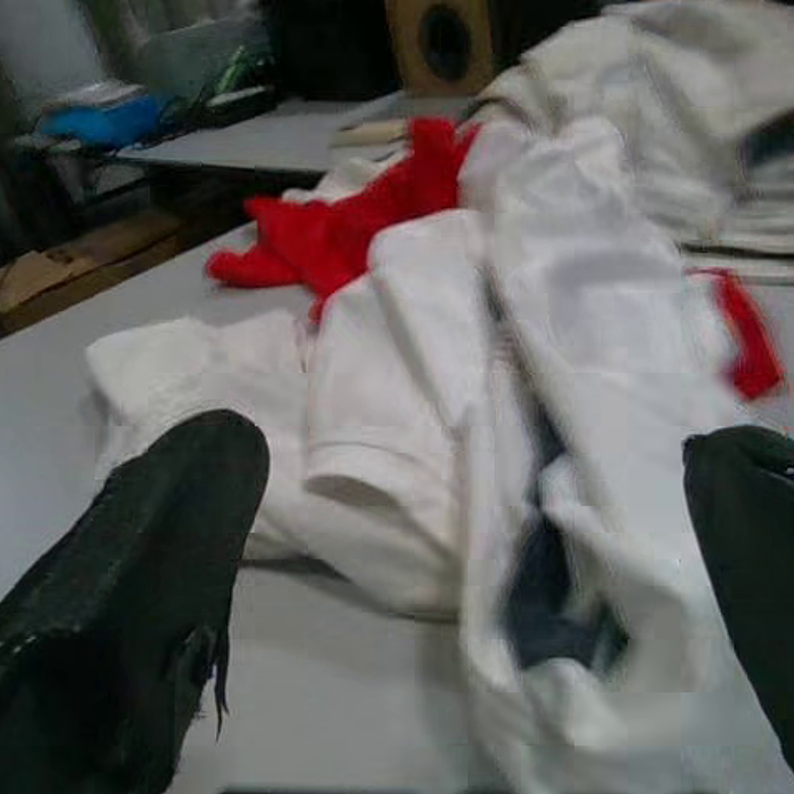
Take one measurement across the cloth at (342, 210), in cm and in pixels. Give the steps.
Actual size ≈ 20.5 cm
Opposite edges: (250, 287), (449, 122)
Size in pixels = √((449 − 250)² + (287 − 122)²) = 259 px
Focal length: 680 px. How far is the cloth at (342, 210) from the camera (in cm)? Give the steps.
Depth = focal length × actual size / size in pixels = 680 × 20.5 / 259 = 53.8 cm
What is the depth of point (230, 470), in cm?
8.9
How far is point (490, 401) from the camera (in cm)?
26.5
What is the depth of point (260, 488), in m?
0.10
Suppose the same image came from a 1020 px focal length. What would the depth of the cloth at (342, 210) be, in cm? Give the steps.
Depth = focal length × actual size / size in pixels = 1020 × 20.5 / 259 = 80.7 cm
